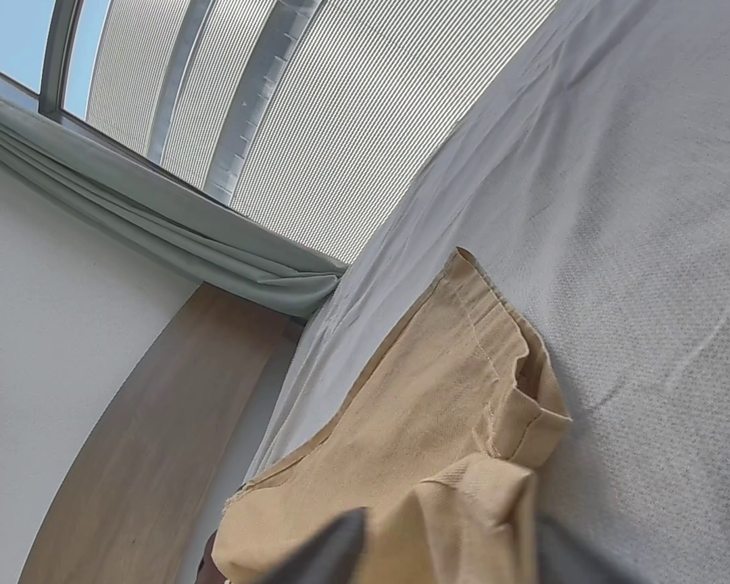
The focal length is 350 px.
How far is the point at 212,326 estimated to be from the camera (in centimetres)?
130.8

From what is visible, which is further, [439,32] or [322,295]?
[322,295]

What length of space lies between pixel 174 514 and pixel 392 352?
0.948m

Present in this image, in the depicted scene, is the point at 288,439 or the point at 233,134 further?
the point at 233,134

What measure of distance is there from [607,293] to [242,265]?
1311 millimetres

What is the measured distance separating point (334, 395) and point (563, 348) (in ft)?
1.216

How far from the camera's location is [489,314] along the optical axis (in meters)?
0.186

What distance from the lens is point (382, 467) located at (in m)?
0.181

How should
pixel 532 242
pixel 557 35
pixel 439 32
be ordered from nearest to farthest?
pixel 532 242
pixel 557 35
pixel 439 32

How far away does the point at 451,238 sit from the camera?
351 millimetres

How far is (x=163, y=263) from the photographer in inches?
54.60

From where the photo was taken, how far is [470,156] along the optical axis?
19.58 inches

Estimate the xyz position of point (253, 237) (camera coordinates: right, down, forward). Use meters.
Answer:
(-0.407, -0.199, 1.285)

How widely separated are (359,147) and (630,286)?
1139mm

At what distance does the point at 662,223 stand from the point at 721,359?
0.221ft

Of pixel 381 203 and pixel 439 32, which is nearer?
pixel 439 32

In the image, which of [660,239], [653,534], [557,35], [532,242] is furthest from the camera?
[557,35]

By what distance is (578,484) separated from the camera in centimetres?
8.6

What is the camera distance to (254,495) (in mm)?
407

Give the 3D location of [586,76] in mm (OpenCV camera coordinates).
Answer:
(190, -204, 252)

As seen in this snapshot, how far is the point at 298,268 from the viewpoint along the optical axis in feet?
4.384

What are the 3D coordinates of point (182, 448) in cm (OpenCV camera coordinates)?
(-56.9, 45.0, 96.3)

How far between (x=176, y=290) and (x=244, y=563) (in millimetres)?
1311
